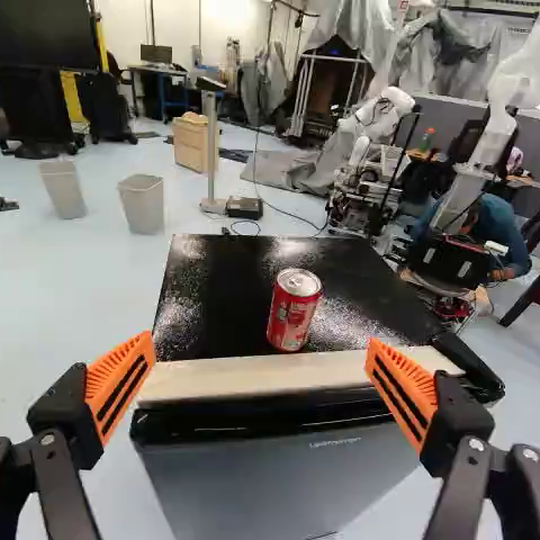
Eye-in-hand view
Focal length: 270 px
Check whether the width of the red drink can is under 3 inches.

Yes

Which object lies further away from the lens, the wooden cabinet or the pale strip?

wooden cabinet

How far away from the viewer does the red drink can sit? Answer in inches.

12.8

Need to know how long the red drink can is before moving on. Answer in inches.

4.6

